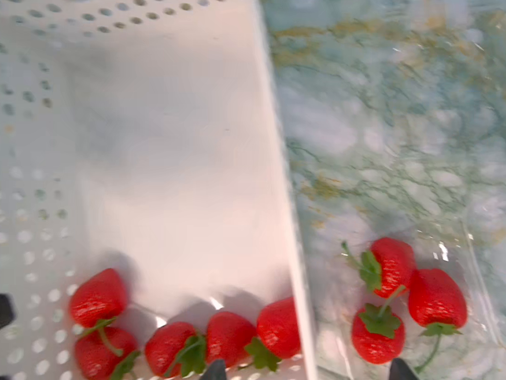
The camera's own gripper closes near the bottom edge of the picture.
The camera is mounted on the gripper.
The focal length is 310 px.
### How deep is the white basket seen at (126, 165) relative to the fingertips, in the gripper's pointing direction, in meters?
That'd be 0.194 m.

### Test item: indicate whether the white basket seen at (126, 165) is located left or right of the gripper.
It's left for the white basket seen at (126, 165).

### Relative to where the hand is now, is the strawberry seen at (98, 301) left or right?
Pretty sure it's left.

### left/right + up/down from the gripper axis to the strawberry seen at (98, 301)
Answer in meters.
The gripper should go 0.164 m left and 0.094 m down.

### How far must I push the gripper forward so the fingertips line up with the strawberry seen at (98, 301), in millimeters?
128 mm forward.

